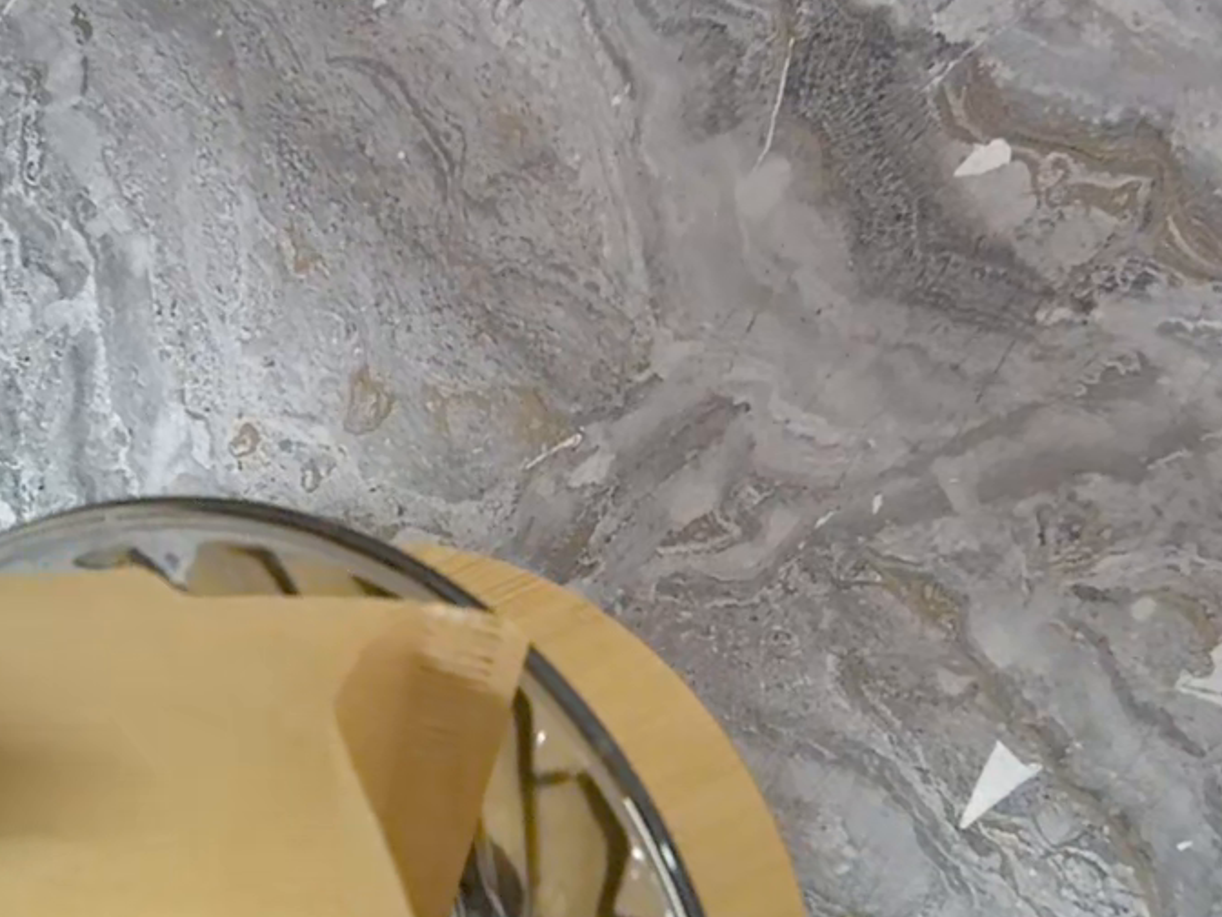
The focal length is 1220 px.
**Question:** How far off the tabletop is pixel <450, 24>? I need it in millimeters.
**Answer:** 0

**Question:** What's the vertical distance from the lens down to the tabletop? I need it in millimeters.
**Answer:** 279

